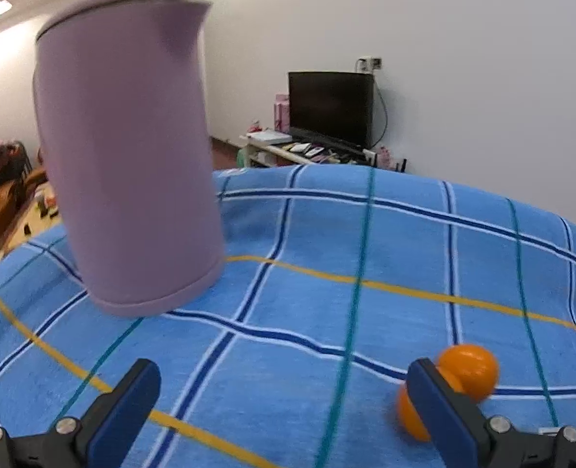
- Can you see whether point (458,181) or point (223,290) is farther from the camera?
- In this photo, of point (458,181) and point (223,290), the more distant one is point (458,181).
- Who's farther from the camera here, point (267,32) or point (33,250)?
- Seen from the camera, of point (267,32) and point (33,250) the further one is point (267,32).
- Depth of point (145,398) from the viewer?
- Point (145,398) lies at roughly 8.4 cm from the camera.
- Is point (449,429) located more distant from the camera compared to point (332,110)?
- no
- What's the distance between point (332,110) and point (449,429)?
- Straight-line distance, point (332,110) to point (449,429): 185.6 cm.
